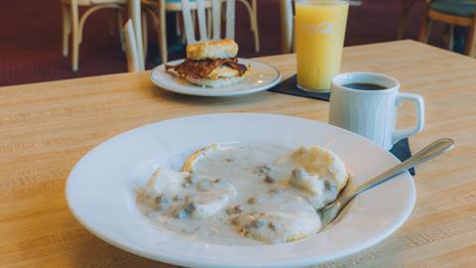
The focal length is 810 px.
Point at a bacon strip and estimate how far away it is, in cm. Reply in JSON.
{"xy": [205, 67], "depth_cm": 103.8}
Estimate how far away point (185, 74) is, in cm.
105.3
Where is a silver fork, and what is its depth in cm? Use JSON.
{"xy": [385, 177], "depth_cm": 72.5}
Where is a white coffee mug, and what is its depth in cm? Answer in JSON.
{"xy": [372, 107], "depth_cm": 84.8}
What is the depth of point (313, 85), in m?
1.069
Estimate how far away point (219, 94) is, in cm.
100.0
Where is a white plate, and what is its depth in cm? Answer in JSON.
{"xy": [248, 86], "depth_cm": 104.4}
